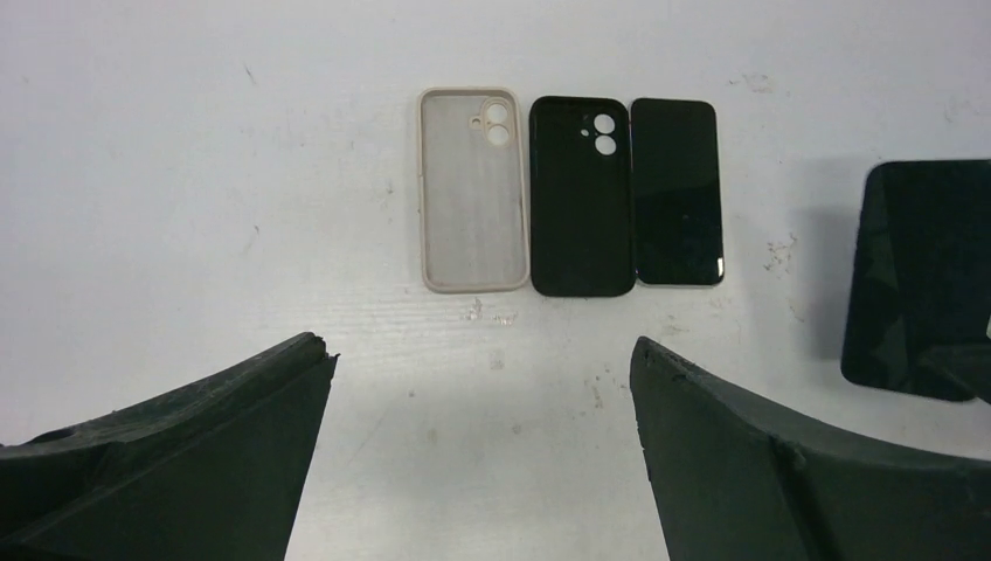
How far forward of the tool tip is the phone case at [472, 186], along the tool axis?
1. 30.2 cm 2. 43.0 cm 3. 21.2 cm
3.
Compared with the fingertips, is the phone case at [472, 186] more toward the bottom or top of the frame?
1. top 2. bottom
1.
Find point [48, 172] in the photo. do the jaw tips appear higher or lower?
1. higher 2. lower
2.
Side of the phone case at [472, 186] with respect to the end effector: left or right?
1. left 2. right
1.
